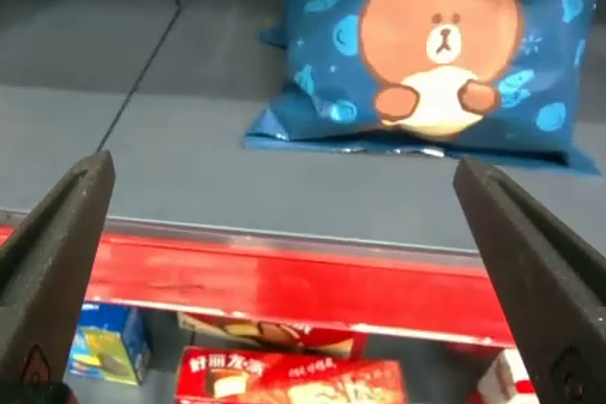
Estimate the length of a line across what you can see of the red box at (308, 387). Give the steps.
Actual size ≈ 24.1 cm
Endpoints: (178, 385), (404, 389)
Size in the image = √((404 − 178)² + (389 − 385)²) = 226 px
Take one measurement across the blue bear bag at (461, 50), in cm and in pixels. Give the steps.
Actual size ≈ 16.3 cm
Endpoints: (287, 50), (584, 50)
Size in the image = 584 − 287 = 297 px
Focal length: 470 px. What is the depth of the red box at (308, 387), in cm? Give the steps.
Depth = focal length × actual size ÷ size in the image = 470 × 24.1 ÷ 226 = 50.1 cm
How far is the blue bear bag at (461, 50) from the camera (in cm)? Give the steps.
Depth = focal length × actual size ÷ size in the image = 470 × 16.3 ÷ 297 = 25.8 cm
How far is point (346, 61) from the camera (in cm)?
27.0
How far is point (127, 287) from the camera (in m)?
0.268
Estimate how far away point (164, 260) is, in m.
0.257
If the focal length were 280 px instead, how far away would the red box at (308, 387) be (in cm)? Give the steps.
Depth = focal length × actual size ÷ size in the image = 280 × 24.1 ÷ 226 = 29.9 cm
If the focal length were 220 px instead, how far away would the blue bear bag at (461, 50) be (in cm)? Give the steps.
Depth = focal length × actual size ÷ size in the image = 220 × 16.3 ÷ 297 = 12.1 cm
